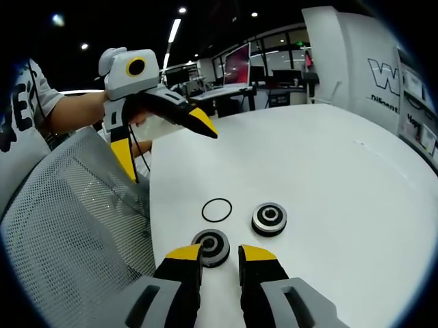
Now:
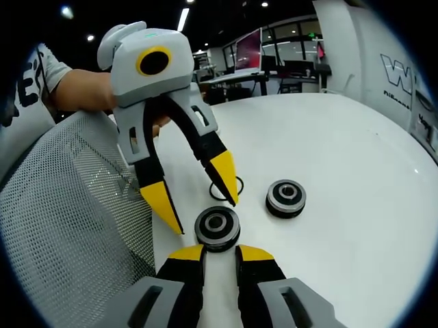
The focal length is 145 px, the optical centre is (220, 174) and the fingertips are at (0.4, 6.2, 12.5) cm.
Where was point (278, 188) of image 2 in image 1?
[262, 212]
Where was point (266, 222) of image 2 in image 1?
[252, 240]
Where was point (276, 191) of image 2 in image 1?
[260, 214]
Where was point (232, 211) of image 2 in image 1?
[222, 233]
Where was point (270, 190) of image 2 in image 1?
[255, 213]
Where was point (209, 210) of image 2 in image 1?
[203, 233]
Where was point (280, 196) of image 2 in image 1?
[264, 218]
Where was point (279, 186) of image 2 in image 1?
[263, 209]
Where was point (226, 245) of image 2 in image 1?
[219, 262]
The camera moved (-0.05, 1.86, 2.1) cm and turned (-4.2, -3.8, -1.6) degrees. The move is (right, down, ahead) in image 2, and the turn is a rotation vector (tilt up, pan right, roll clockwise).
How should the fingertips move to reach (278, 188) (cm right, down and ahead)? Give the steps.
In image 1: (262, 212)
Lens distortion: small
With the camera's turn undone = (262, 212) rotated by (4.2, 3.8, 1.6) degrees = (271, 203)
Shift in y = 203 - 188 = 15 px
Pixels from centre = 203 - 174 = 29 px
Depth = (focal length · move down - pixels from centre · move ahead) / shift = (145 · 1.86 - 29 · 2.1) / 15 = (269.7 - 60.9) / 15 = 208.8 / 15 = 13.9 cm
Right of the camera ≈ 5.9 cm
Down from the camera ≈ 1.5 cm
From the fingertips = (right, down, depth) - fingertips = (5.9, 1.5, 13.9) - (0.4, 6.2, 12.5) = (5.5, -4.7, 1.4) cm
Between the fingers? no
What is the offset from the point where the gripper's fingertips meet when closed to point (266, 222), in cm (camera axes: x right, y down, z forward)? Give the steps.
In image 1: (252, 240)
Lens distortion: small
With the camera's turn undone = (252, 240) rotated by (4.2, 3.8, 1.6) degrees = (259, 229)
Shift in x = 259 - 266 = -7 px, too small to triangulate
Estimated depth ≈ 13.5 cm
Right of the camera ≈ 4.6 cm
Down from the camera ≈ 4.8 cm
From the fingertips = (right, down, depth) - fingertips = (4.6, 4.8, 13.5) - (0.4, 6.2, 12.5) = (4.2, -1.4, 1.0) cm
Between the fingers? maybe
